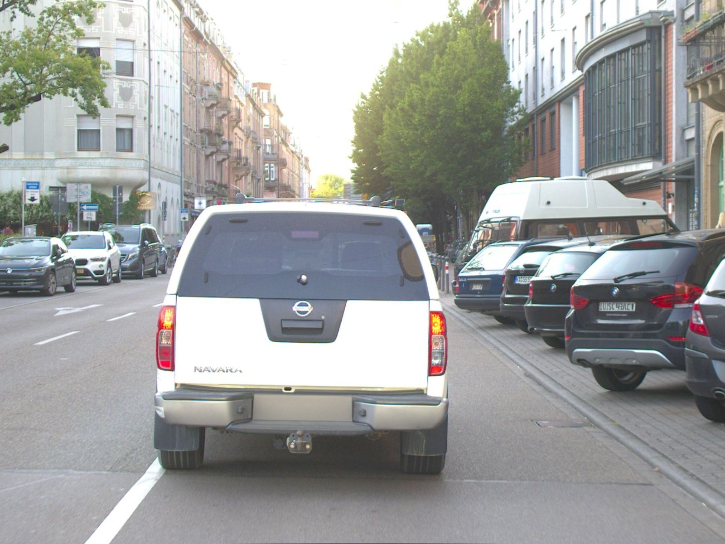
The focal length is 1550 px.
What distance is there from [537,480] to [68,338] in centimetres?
1323

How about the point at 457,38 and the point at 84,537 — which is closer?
the point at 84,537

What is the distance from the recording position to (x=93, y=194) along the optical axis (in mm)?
63538

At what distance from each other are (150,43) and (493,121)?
18382 mm

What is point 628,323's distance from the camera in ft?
47.3

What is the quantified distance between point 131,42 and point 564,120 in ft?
69.2

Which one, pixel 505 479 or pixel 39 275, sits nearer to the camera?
pixel 505 479

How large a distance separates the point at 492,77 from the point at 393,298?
61.0m

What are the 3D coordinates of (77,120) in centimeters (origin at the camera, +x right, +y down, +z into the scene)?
(-1375, -722, 7471)

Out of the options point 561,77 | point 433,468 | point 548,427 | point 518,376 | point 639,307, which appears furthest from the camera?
point 561,77

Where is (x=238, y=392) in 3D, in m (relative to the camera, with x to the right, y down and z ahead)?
(-0.71, 0.69, 8.87)

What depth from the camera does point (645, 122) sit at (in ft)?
149

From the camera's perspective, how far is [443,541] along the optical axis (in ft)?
26.5

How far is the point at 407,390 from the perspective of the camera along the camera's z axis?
8.84 metres

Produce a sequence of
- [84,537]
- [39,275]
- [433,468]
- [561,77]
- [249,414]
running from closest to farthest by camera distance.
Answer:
[84,537] → [249,414] → [433,468] → [39,275] → [561,77]

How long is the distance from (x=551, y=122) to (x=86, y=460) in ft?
217

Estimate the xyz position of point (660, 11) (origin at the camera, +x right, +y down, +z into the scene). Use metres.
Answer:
(8.45, -7.33, 43.95)

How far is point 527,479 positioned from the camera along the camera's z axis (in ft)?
33.4

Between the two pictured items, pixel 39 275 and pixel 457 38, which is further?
pixel 457 38

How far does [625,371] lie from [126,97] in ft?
202

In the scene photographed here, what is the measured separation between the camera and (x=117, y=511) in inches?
341

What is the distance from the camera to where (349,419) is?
29.0ft

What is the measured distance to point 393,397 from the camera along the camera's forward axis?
8.91m
